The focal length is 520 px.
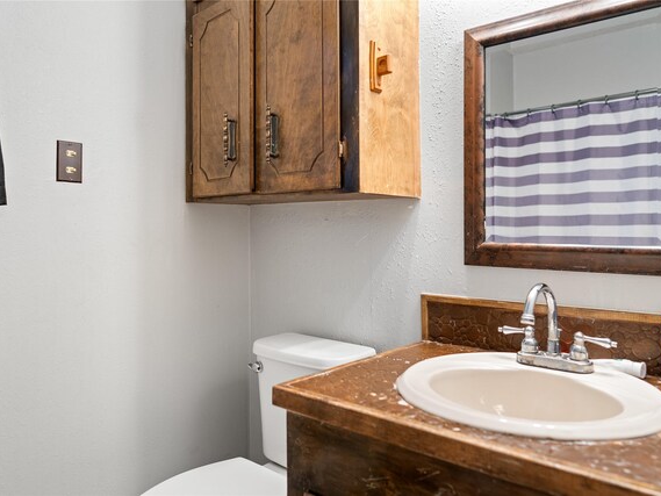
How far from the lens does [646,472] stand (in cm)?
66

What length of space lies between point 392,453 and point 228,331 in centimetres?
116

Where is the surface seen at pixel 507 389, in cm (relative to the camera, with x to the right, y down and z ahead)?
(39, 31, 112)

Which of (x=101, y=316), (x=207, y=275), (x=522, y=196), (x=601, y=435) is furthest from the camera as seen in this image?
(x=207, y=275)

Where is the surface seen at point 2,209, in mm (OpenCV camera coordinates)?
(-862, -101, 1358)

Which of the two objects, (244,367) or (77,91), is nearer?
(77,91)

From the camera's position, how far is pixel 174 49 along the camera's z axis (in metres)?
1.72

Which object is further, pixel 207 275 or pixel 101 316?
pixel 207 275

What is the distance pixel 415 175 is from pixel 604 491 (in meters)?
0.96

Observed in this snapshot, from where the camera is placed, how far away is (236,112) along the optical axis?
5.02ft

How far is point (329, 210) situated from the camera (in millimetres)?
1711

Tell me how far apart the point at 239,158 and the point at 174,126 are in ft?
1.15

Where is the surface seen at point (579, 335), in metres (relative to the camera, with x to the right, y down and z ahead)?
(0.53, 0.18, 1.09)

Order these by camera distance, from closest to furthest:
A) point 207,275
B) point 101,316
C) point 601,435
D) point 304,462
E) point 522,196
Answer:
point 601,435, point 304,462, point 522,196, point 101,316, point 207,275

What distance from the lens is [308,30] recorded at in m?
1.34

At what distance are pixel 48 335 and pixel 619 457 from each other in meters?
1.40

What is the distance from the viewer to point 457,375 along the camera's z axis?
1134 mm

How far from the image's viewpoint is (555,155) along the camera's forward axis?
1.24m

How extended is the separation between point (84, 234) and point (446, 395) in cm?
111

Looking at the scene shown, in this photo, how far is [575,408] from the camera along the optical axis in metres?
1.03

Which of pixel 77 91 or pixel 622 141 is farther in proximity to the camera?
pixel 77 91

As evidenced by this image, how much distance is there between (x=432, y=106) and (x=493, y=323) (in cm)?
61

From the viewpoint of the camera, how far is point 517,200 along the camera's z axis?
1.29 m
